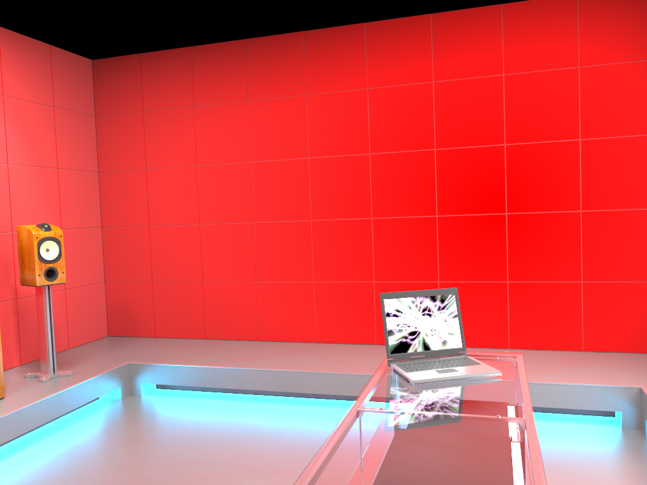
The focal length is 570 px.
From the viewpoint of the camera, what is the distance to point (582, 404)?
331cm

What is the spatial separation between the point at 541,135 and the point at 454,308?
2.23 meters

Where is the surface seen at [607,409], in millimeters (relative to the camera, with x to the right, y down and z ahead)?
(1643, 964, 3275)

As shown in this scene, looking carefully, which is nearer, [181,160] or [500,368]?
[500,368]

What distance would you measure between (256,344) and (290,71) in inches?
87.6

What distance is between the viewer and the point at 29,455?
319 centimetres

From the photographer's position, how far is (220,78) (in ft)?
15.5

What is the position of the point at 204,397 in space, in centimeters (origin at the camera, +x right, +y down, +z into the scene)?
(-86, 113, 412)

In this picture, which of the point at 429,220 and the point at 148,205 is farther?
the point at 148,205

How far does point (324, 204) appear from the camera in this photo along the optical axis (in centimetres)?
452

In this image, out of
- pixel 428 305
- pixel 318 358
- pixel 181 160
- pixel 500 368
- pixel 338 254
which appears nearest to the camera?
pixel 500 368

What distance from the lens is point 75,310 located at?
4.80m

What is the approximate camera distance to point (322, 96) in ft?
14.7

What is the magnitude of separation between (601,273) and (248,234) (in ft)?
8.85

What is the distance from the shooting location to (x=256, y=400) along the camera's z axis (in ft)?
13.1

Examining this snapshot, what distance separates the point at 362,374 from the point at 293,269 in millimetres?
1246

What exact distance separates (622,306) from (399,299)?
2.44m

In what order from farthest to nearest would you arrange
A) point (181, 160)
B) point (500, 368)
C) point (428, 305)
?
point (181, 160) > point (428, 305) > point (500, 368)

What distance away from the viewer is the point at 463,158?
4.19 m

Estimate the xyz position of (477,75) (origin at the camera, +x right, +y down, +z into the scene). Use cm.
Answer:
(112, -122, 413)

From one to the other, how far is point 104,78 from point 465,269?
11.6 feet

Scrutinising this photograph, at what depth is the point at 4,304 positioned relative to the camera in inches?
162

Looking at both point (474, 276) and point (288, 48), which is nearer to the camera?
point (474, 276)
